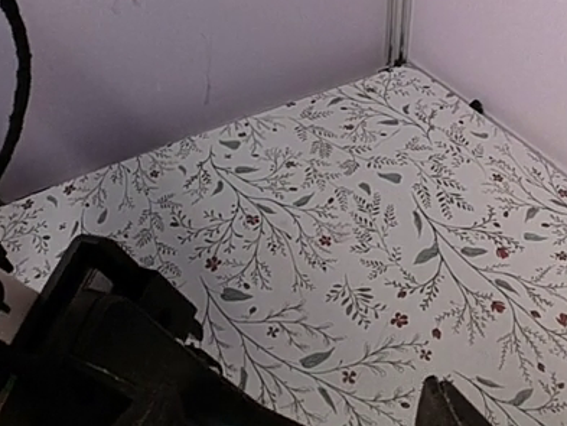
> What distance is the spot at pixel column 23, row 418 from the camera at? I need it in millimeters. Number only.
105
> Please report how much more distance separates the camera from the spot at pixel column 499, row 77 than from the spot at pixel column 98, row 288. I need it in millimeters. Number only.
523
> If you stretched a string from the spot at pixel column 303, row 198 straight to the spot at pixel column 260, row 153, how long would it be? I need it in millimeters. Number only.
105
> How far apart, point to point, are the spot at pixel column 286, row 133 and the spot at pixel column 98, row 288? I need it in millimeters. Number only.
573
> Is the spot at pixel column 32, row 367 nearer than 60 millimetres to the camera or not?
no
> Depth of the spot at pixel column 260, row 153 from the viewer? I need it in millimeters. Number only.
662
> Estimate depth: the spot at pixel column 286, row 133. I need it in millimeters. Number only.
692
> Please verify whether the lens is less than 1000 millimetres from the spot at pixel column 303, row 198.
yes
